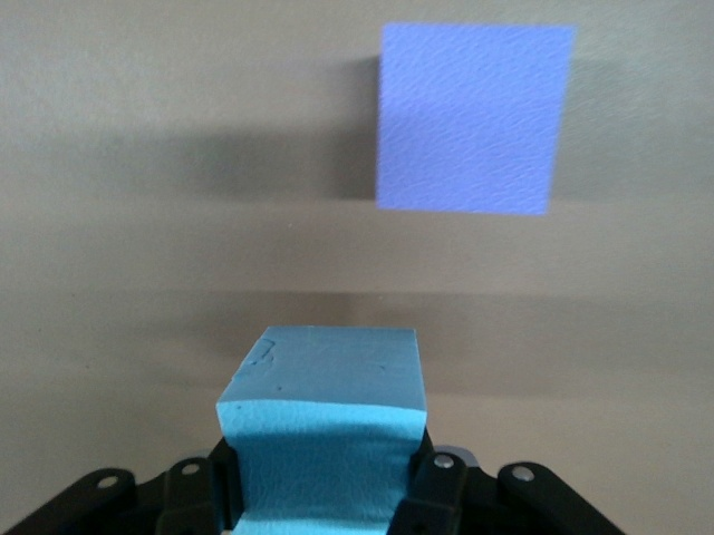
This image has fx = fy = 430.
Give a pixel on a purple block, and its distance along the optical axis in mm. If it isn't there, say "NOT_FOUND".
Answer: x=469, y=117, 140 millimetres
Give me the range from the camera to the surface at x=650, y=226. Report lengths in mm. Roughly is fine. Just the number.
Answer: 204
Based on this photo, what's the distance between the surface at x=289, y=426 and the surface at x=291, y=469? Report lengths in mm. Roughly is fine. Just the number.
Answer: 15
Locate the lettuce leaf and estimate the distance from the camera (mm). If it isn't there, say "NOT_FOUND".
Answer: NOT_FOUND
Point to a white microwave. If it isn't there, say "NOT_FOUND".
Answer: NOT_FOUND
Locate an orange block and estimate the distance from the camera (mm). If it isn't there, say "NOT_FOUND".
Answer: NOT_FOUND
